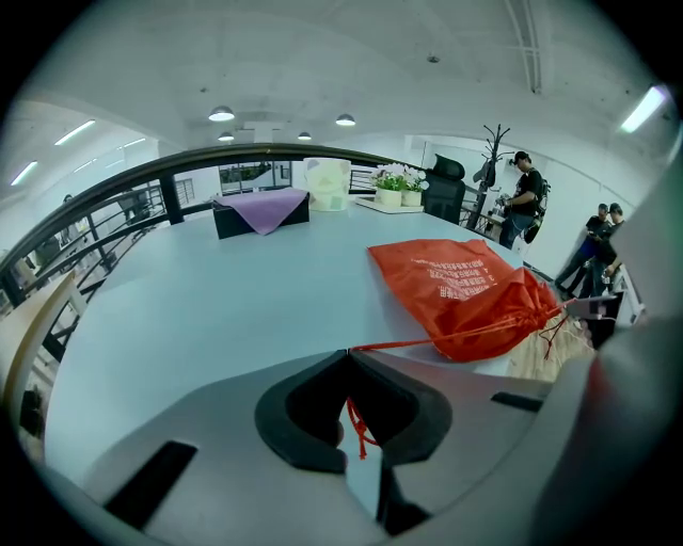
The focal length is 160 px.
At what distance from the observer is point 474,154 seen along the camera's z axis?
2814 millimetres

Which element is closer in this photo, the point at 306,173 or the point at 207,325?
the point at 207,325

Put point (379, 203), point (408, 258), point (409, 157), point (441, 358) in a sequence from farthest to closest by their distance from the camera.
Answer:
point (409, 157), point (379, 203), point (408, 258), point (441, 358)

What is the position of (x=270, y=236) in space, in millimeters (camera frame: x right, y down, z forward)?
(-167, -80, 348)

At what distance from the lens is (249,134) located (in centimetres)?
392.7

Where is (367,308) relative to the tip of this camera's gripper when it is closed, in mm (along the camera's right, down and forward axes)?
(21, -7, 82)

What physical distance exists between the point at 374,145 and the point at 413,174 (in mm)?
4911

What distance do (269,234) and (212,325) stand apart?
0.262 meters

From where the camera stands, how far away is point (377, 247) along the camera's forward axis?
0.299 metres

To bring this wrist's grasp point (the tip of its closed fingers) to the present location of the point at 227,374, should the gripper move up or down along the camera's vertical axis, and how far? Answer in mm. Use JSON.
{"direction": "down", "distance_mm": 37}

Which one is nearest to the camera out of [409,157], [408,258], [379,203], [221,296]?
[221,296]

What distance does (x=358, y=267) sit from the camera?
26.8 centimetres

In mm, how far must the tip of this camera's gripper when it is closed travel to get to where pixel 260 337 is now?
98

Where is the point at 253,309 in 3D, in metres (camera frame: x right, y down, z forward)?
(-0.106, 0.046, 0.173)

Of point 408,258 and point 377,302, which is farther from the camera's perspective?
point 408,258

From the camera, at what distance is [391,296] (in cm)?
21.2

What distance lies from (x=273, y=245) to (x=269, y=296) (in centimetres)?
15.2

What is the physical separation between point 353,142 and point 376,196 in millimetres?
5251

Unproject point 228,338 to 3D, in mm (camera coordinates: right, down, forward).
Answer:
(-116, 69, 137)

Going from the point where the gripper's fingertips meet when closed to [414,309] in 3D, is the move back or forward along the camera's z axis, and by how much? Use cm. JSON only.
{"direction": "forward", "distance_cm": 6.2}

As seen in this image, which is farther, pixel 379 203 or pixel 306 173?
pixel 379 203

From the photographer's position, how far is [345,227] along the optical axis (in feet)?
1.413

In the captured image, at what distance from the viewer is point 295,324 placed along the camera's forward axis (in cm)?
16.3

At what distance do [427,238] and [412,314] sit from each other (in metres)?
0.340

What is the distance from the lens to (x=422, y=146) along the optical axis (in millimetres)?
3807

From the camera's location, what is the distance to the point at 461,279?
0.707 ft

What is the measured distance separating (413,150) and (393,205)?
192.25 inches
